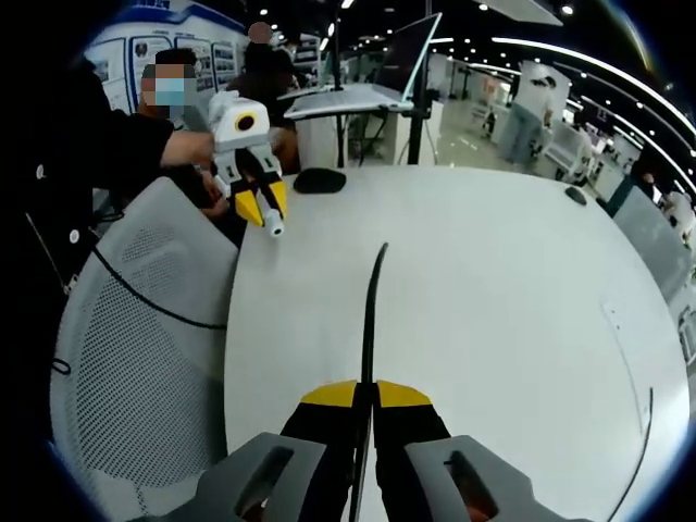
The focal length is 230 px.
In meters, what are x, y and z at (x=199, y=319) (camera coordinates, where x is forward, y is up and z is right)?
(0.215, -0.056, -0.178)

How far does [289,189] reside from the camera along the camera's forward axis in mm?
419

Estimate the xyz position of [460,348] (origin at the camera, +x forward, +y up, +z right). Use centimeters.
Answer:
(21.6, -8.2, 11.0)

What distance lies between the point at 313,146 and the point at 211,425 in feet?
5.137

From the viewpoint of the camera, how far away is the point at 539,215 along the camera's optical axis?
390 mm

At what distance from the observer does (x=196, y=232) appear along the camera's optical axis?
0.817ft

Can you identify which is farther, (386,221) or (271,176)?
(386,221)

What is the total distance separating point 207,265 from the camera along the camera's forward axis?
254 mm

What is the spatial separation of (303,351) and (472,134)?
14.767ft

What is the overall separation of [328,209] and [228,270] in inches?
7.35

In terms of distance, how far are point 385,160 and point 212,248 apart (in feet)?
6.462

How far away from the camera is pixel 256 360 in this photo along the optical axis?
207mm

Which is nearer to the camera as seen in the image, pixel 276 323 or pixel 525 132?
pixel 276 323

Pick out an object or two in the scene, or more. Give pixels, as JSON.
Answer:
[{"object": "small white cable gland", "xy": [274, 227]}, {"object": "black cable", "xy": [370, 315]}]

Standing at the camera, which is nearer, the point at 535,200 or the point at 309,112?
the point at 309,112

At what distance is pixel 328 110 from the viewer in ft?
1.233

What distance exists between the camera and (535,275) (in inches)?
10.99

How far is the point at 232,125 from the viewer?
0.694ft
